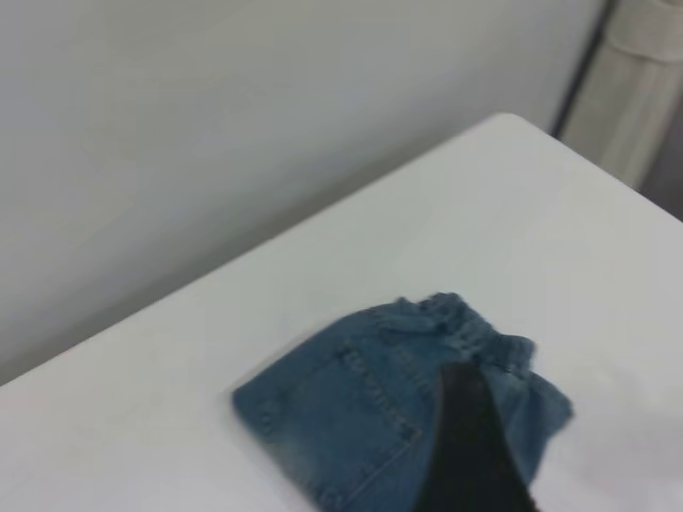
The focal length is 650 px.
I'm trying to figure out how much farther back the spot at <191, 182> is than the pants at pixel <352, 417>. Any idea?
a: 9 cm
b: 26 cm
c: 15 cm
c
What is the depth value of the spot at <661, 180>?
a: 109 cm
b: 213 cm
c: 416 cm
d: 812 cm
b
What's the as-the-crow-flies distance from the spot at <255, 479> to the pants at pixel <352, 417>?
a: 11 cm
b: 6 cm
a
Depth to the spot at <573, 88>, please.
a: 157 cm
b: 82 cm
a
